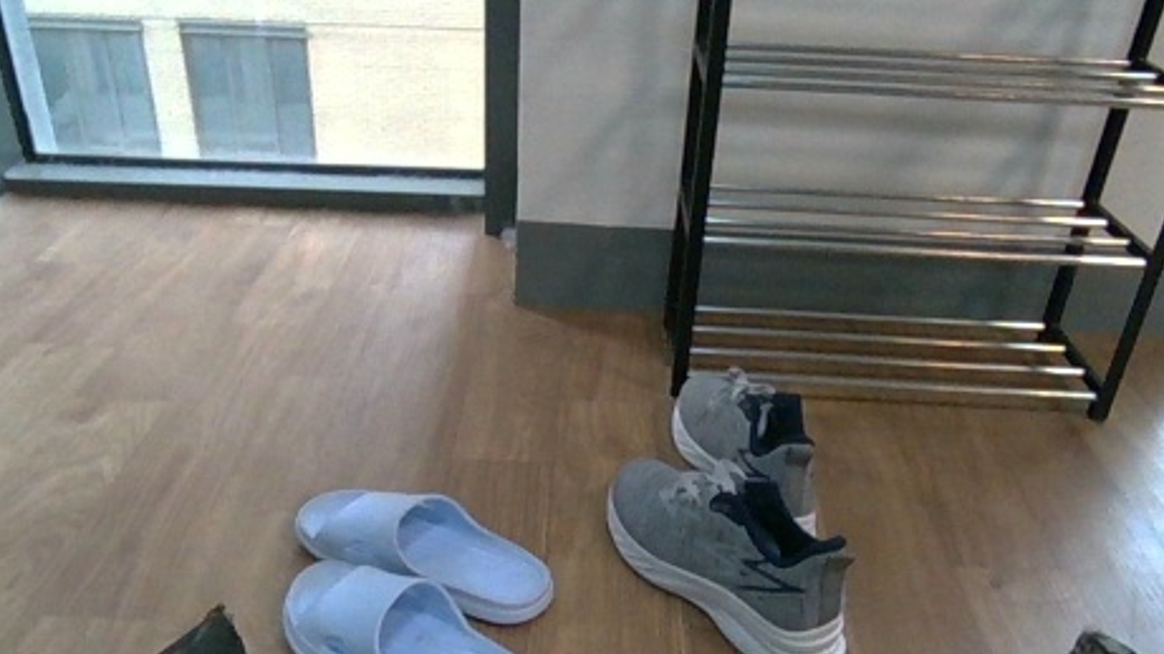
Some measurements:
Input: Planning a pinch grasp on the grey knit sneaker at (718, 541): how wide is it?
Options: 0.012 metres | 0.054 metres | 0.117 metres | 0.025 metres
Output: 0.117 metres
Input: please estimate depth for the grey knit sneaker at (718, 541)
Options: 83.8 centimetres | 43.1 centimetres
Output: 83.8 centimetres
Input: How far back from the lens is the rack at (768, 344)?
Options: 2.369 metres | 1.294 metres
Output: 1.294 metres
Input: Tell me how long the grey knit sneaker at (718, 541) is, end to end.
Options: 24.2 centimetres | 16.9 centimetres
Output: 24.2 centimetres
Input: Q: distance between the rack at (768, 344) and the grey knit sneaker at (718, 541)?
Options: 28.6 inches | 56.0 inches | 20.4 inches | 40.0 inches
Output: 20.4 inches
